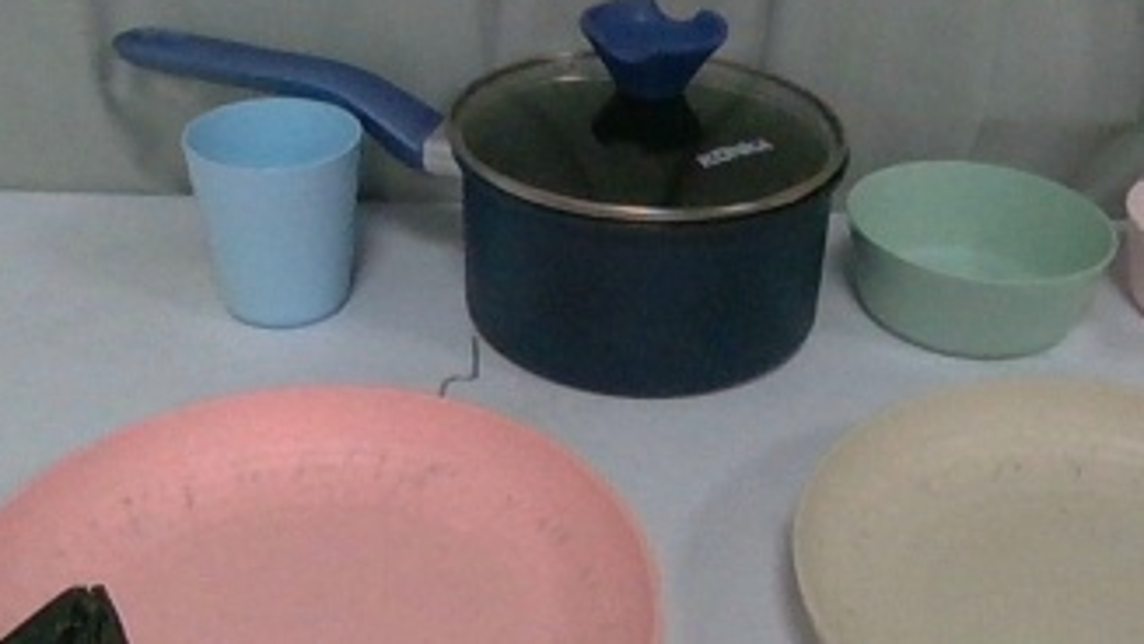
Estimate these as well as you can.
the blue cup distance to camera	635 millimetres
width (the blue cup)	65 millimetres
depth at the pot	538 millimetres
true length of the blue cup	103 millimetres
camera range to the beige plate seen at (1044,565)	487 millimetres
